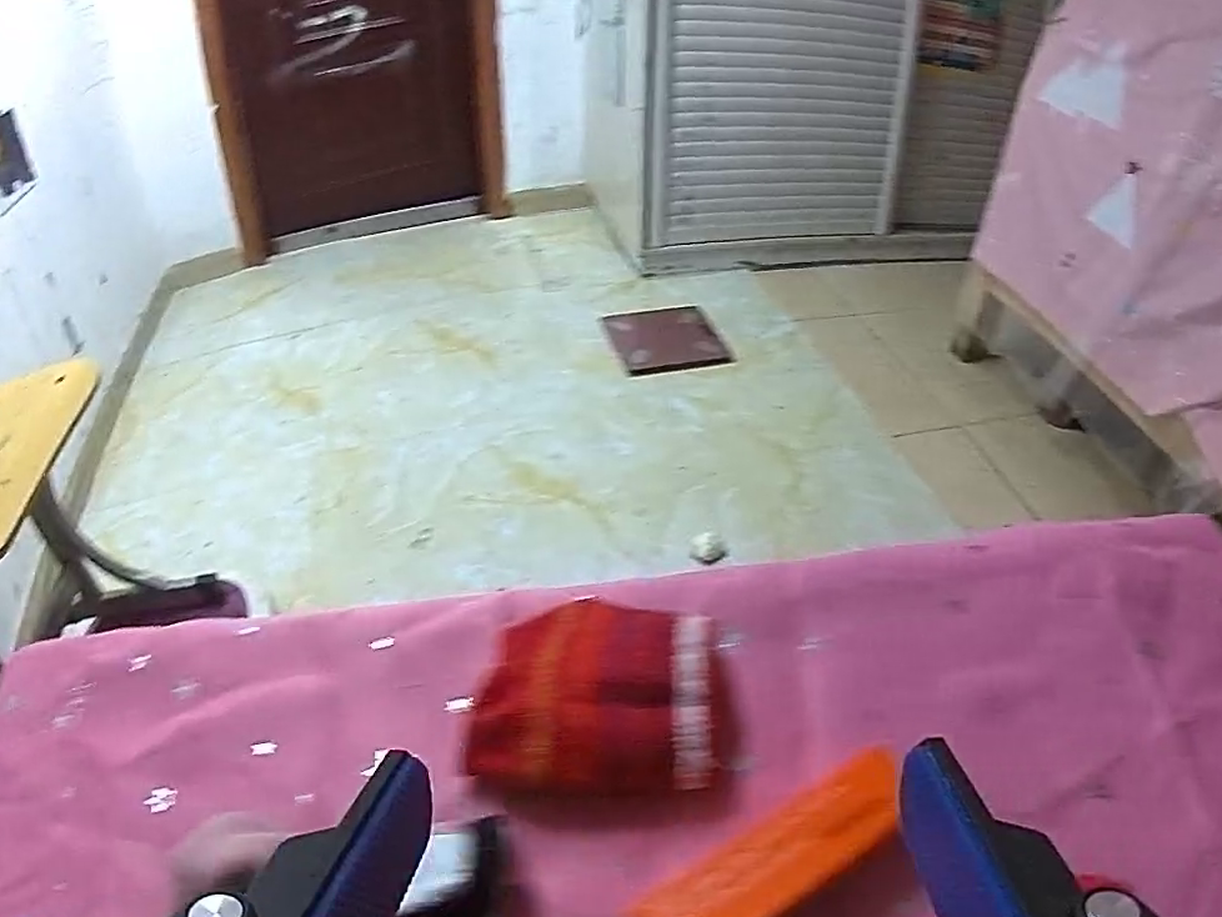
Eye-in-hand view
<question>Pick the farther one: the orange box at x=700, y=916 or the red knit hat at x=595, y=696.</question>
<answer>red knit hat</answer>
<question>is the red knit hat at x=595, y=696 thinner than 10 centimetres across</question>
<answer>yes</answer>
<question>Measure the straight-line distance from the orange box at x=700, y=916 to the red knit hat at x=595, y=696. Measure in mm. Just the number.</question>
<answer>73</answer>
